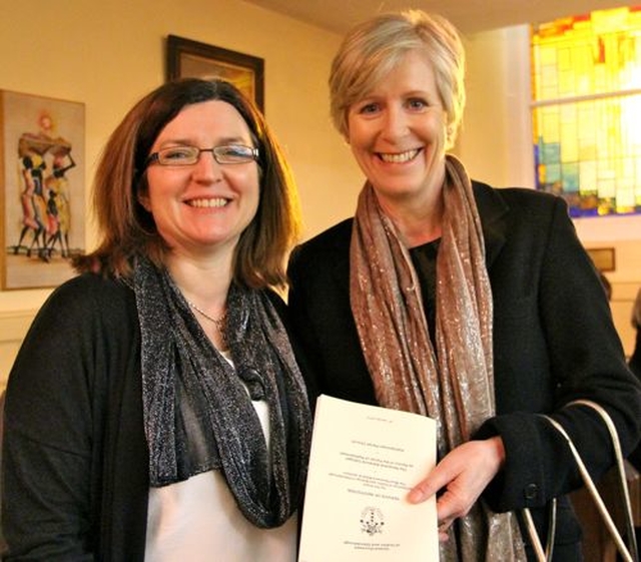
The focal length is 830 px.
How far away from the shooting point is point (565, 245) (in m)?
1.51

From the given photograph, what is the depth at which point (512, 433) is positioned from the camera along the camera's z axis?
1.32 meters

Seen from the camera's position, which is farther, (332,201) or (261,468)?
(332,201)

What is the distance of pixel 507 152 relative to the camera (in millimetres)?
5508

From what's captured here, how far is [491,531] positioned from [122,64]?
282 centimetres

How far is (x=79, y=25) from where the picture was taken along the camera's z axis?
3.43 meters

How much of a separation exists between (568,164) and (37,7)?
11.4ft

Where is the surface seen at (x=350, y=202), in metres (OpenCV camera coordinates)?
(0.17, -0.46, 4.91)

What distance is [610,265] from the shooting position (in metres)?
5.10

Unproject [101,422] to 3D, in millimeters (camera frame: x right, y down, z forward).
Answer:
(-350, 226, 1328)

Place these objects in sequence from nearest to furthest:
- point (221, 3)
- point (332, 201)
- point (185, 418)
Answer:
point (185, 418) < point (221, 3) < point (332, 201)

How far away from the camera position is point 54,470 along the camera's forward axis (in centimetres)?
127

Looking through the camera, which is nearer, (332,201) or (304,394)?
(304,394)

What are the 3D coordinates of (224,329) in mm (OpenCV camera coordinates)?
(-178, 90, 1547)

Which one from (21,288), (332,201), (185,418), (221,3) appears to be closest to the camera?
(185,418)

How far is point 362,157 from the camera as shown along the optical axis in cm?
164

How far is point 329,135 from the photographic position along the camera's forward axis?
4758 millimetres

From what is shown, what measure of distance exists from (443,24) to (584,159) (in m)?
4.01

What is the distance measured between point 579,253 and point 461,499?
20.6 inches

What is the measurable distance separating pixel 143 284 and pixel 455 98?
27.1 inches

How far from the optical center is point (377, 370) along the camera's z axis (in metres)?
1.53

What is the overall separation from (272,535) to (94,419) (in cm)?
39
